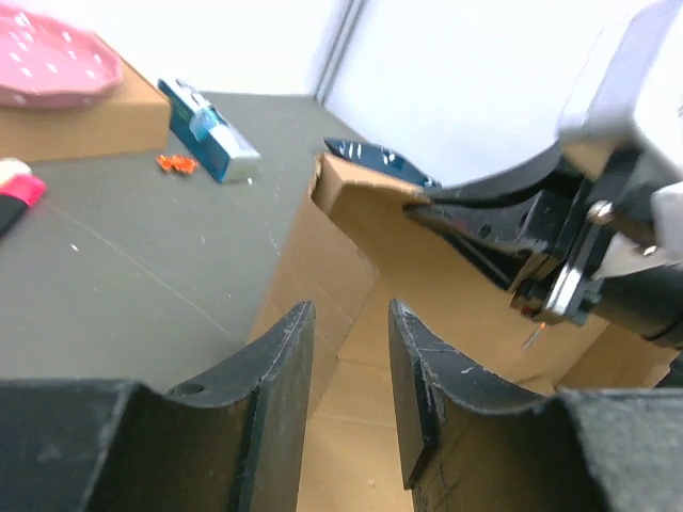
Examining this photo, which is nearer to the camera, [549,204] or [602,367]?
[549,204]

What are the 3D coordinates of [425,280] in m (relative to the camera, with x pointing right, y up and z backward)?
(0.060, -0.018, -0.317)

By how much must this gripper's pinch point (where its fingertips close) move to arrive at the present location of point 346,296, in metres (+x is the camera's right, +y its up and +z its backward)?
(-0.001, -0.002, -0.072)

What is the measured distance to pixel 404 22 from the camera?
79.1 centimetres

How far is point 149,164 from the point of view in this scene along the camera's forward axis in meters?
0.484

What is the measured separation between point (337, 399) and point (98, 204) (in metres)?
0.296

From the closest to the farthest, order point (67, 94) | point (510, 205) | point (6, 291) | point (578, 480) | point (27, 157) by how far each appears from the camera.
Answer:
point (578, 480) → point (510, 205) → point (6, 291) → point (67, 94) → point (27, 157)

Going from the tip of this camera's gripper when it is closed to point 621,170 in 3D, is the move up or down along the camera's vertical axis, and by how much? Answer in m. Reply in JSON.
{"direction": "up", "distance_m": 0.040}

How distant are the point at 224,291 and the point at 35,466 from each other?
0.369 metres

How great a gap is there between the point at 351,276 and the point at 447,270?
12.3cm

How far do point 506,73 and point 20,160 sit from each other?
0.696 m

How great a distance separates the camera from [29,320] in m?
0.292

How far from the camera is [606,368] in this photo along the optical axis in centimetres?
42.7

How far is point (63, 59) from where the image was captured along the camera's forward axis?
440 millimetres

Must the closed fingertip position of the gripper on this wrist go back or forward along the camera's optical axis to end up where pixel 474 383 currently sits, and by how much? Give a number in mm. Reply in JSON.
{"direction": "back", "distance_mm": 73}

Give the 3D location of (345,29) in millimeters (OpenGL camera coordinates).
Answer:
(-3, 472, -858)

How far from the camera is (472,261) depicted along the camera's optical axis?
9.53 inches

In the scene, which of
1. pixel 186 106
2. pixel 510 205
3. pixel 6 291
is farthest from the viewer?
pixel 186 106

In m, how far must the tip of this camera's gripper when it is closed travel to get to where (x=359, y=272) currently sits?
0.064

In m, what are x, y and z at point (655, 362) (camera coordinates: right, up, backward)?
(0.285, -0.097, -0.380)

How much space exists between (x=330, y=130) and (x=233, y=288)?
0.487 metres

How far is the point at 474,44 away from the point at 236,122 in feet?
1.421

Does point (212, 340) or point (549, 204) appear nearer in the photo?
point (549, 204)

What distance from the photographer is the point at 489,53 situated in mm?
712

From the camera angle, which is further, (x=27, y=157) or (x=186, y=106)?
(x=186, y=106)

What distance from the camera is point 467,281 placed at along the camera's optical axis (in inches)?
12.95

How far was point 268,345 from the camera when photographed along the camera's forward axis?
0.101 metres
